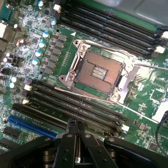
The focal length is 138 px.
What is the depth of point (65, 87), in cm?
20.6
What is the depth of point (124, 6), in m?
0.18
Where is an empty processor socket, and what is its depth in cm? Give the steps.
Position in the image: (98, 71)
Endpoints: (80, 65), (117, 80)
Apparent span = √((117 − 80)² + (80 − 65)²) = 40 px
True span ≈ 5.8 cm
Distance from the camera = focal length × true span ÷ apparent span = 138 × 5.8 ÷ 40 = 20.0 cm
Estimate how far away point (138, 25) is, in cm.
19.1
